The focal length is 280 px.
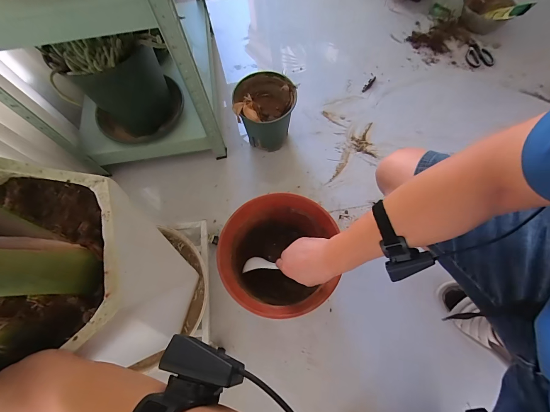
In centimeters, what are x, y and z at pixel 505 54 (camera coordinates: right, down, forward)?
(86.5, -56.9, 106.1)

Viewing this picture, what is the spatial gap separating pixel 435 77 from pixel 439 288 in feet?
2.458

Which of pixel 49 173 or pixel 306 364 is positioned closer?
pixel 49 173

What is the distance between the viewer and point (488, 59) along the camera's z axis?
3.394ft

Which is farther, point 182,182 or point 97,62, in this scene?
point 182,182

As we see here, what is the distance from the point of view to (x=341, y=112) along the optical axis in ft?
3.122

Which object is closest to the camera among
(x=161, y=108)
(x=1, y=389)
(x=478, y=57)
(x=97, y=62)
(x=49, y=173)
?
(x=1, y=389)

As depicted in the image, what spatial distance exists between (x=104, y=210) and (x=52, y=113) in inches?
22.96

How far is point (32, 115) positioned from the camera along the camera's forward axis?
64.0 centimetres

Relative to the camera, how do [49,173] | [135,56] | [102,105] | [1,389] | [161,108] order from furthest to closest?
[161,108], [102,105], [135,56], [49,173], [1,389]

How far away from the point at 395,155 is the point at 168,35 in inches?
19.57

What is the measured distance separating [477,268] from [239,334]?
1.738ft

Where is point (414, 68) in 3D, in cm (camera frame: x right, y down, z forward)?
(49.9, -49.0, 100.7)

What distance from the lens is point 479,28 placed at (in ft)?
3.540

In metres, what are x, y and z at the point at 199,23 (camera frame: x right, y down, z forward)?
(-0.264, -0.639, 0.991)

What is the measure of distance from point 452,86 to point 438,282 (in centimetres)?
72.5

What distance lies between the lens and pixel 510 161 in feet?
0.996

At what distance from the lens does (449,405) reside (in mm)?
624

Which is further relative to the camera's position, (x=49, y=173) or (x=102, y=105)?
(x=102, y=105)

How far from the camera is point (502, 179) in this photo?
310 mm

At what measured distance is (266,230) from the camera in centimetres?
71.1

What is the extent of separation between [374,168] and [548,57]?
82.4 cm

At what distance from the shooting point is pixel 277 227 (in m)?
0.715
